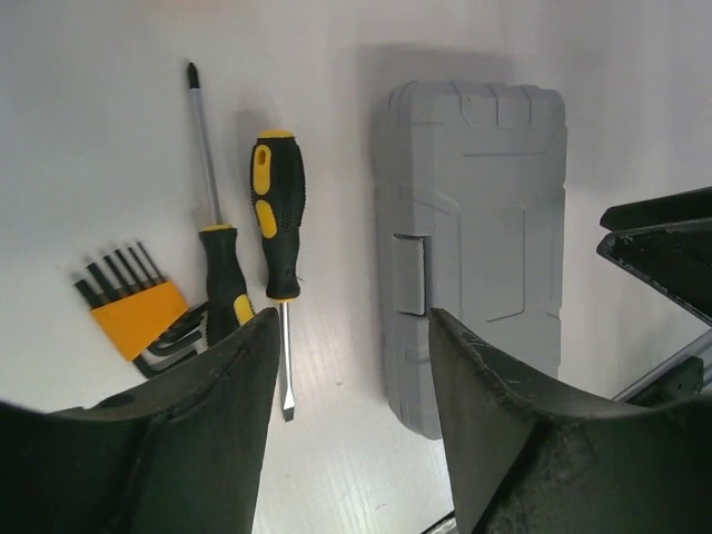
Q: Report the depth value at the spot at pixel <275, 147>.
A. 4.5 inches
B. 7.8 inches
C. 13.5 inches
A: B.
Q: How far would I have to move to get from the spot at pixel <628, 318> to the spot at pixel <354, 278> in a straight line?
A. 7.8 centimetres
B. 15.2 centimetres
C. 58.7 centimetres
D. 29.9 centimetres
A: D.
